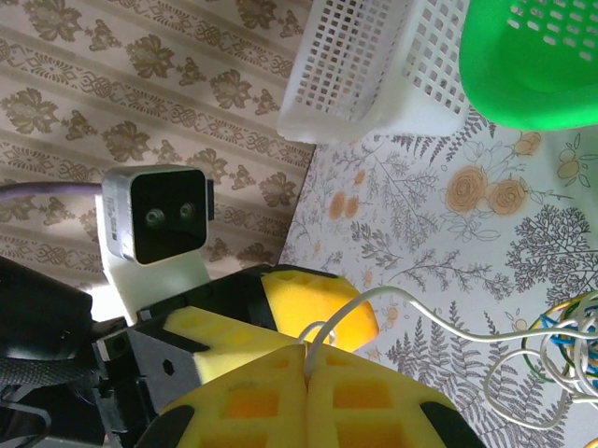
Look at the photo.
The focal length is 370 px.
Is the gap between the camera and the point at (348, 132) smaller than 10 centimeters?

no

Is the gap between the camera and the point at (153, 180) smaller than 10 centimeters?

no

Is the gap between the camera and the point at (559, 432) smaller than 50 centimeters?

yes

